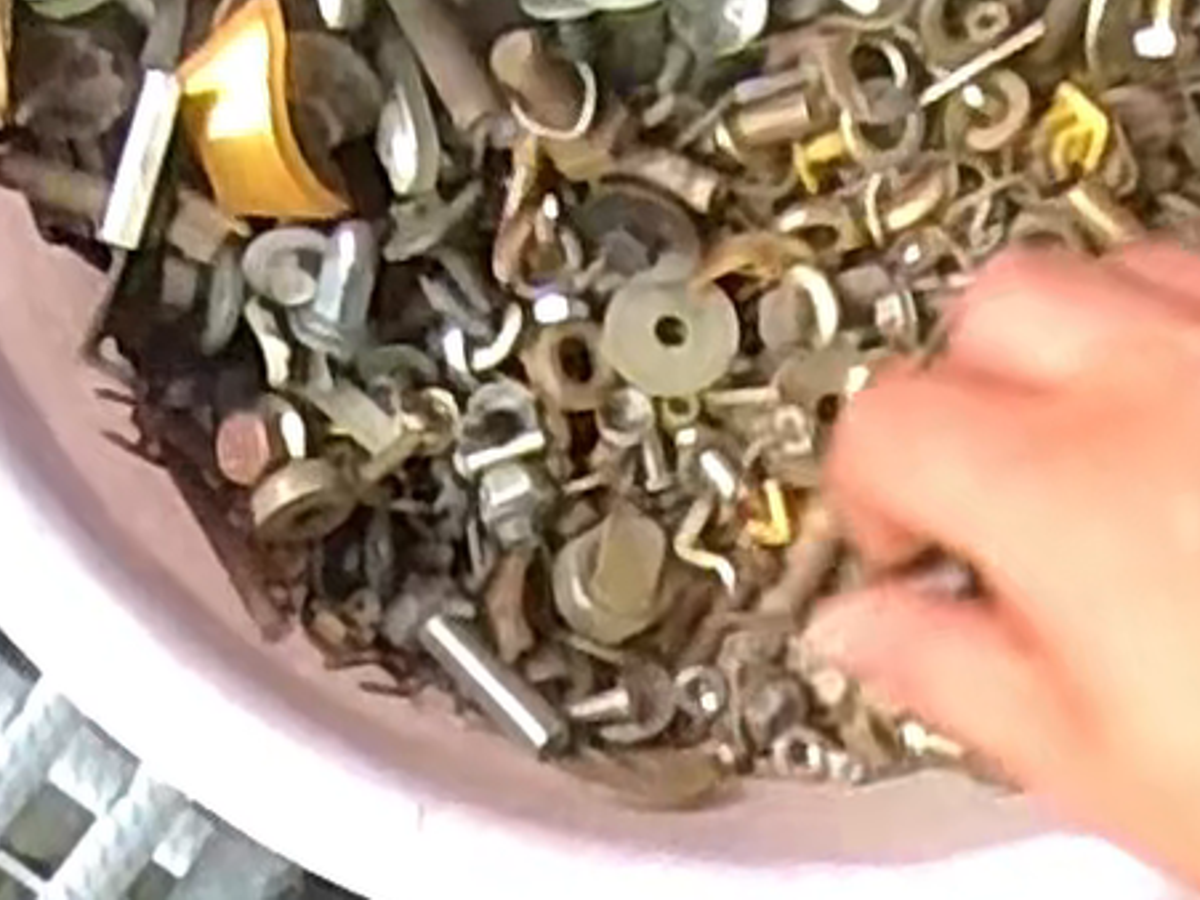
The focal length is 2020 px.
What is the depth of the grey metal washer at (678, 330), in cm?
37.9
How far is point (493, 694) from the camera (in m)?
0.379
